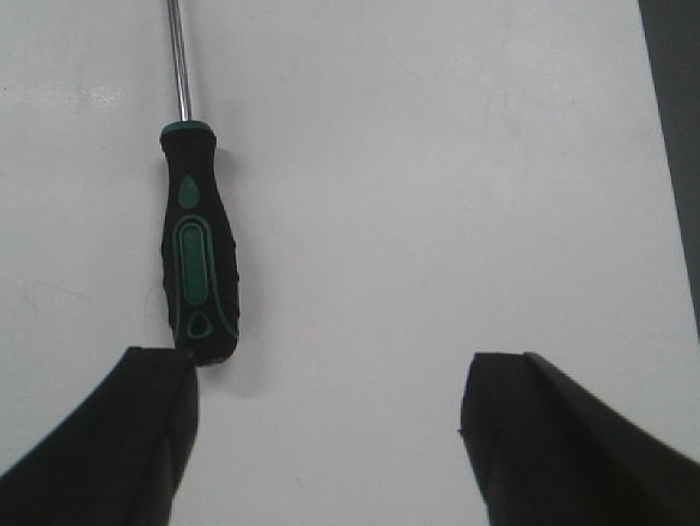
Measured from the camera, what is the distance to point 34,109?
0.974 ft

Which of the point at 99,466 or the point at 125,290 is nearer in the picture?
the point at 99,466

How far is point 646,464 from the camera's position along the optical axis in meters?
0.08

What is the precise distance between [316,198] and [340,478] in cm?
13.2

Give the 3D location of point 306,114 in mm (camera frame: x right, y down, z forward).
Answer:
(-22, -76, 300)

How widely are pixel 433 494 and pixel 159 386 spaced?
20.9cm

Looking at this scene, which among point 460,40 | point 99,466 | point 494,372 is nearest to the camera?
point 99,466

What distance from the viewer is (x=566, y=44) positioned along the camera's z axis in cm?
30.7

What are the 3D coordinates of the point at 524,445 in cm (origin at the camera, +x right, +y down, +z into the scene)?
(2.6, 2.7, 9.0)

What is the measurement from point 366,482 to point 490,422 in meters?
0.19

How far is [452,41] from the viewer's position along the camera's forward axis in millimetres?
306

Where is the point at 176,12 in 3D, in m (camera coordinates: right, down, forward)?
(-0.090, -0.130, 0.302)

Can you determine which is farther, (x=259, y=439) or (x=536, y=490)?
(x=259, y=439)

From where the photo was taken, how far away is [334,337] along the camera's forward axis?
28.6 cm

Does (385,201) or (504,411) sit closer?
(504,411)

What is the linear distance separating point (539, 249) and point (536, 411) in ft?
0.68

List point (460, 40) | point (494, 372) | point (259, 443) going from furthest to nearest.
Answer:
1. point (460, 40)
2. point (259, 443)
3. point (494, 372)

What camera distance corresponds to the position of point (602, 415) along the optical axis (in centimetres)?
9.1

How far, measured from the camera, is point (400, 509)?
0.900 ft

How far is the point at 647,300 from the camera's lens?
0.30 metres

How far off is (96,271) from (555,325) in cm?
22.3

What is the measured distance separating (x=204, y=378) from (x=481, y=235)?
0.15m

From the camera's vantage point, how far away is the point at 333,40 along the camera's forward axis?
0.30 m
